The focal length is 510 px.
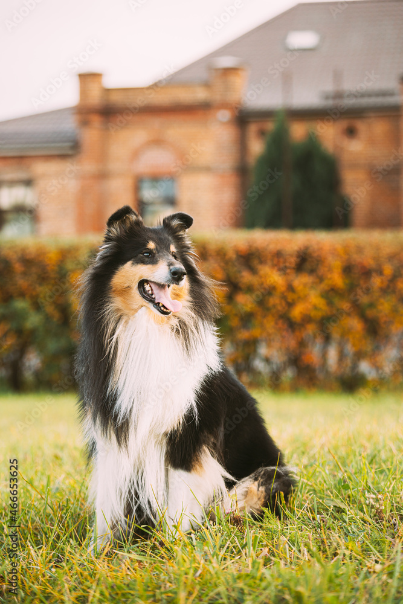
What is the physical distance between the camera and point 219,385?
265 centimetres

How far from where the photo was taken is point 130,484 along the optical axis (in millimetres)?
2594

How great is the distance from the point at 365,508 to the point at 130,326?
1.49m

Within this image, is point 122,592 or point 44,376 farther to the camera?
point 44,376

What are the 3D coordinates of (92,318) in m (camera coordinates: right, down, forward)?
(-0.57, 0.09, 2.67)

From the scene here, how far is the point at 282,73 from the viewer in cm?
1786

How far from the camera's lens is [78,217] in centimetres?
1745

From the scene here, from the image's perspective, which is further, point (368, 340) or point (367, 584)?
point (368, 340)

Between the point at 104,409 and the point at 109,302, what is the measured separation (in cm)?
55

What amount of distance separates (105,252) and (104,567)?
1503 mm

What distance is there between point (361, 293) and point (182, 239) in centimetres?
527

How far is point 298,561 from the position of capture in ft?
6.98

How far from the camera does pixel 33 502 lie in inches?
115

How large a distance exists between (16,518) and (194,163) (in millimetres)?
15395

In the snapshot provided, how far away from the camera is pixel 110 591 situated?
2.00m

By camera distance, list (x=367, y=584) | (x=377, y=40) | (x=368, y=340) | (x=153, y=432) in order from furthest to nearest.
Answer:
1. (x=377, y=40)
2. (x=368, y=340)
3. (x=153, y=432)
4. (x=367, y=584)

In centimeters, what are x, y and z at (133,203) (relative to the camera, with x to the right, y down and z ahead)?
(-231, -332, 1736)

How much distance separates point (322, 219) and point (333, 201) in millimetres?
704

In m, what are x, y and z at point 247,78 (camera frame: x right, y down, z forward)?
(1.62, -7.87, 18.09)

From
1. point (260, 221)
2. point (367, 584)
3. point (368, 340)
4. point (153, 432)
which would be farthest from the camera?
point (260, 221)

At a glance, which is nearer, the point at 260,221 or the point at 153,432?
the point at 153,432

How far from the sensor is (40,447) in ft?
14.8

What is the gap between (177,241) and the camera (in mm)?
2973
